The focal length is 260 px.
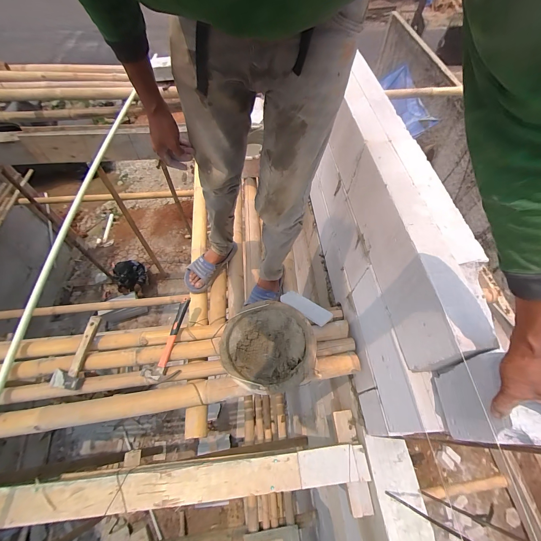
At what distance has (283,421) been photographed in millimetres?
2200

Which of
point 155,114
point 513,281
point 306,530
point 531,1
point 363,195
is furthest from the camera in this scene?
point 306,530

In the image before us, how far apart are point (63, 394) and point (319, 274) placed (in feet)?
3.775

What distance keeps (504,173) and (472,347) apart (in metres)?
0.307

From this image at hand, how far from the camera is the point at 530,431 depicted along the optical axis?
0.378 metres

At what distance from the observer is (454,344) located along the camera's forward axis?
1.543 feet

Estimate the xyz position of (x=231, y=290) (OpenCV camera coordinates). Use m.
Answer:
(-0.164, 0.081, 1.093)

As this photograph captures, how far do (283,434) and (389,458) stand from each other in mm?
1519

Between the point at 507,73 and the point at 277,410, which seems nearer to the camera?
the point at 507,73

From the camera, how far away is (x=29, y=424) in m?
0.763

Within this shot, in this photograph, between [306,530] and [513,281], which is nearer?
[513,281]

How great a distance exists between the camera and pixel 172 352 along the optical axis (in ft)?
2.872

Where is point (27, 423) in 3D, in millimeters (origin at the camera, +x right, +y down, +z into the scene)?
(-708, 445, 767)

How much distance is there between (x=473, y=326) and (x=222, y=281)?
2.820 ft

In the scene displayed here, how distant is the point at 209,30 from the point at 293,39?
144 mm

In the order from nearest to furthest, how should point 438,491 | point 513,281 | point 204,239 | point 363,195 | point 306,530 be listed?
point 513,281 → point 363,195 → point 204,239 → point 306,530 → point 438,491

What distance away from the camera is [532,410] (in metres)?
0.395

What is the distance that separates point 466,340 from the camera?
46.2 cm

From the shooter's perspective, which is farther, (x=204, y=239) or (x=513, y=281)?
(x=204, y=239)

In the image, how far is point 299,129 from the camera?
52.5 centimetres

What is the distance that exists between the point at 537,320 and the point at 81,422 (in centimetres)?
106.8

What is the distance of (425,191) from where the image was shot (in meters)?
0.658

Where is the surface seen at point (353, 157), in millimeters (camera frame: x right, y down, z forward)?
(271, -370, 861)
